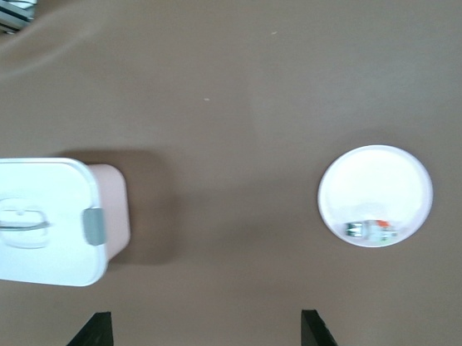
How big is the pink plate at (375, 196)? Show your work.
Actual size ≈ 19.1 cm
Opposite edges: (317, 196), (432, 196)
Apparent size = 432 − 317 = 115 px
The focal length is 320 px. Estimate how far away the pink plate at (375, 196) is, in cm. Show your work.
Depth = focal length × actual size ÷ apparent size = 320 × 19.1 ÷ 115 = 53.1 cm
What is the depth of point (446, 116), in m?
0.528
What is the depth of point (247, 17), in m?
0.572
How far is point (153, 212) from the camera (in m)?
0.695
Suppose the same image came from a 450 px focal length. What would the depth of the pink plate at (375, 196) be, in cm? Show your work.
Depth = focal length × actual size ÷ apparent size = 450 × 19.1 ÷ 115 = 74.7 cm
